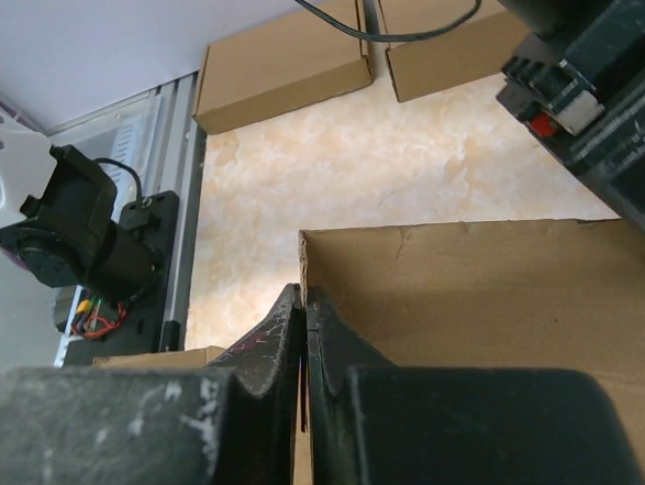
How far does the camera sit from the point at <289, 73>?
45.2 cm
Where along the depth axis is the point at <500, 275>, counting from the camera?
17.6 cm
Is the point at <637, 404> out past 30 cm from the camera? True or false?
false
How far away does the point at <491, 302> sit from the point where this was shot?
17.7 cm
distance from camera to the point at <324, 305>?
12.3 cm
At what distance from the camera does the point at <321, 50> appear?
45.3 cm
